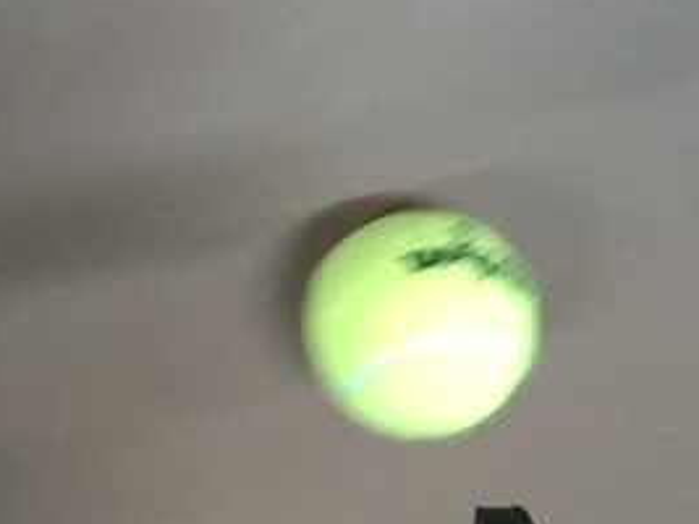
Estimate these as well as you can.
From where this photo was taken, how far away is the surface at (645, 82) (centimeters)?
33.2

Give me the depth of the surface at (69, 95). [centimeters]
30.7

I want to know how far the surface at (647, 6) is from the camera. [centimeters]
32.1

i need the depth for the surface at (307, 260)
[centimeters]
34.3

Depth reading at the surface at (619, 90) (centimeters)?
33.2

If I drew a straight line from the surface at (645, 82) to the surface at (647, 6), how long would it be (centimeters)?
2.5

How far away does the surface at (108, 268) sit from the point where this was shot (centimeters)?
33.5

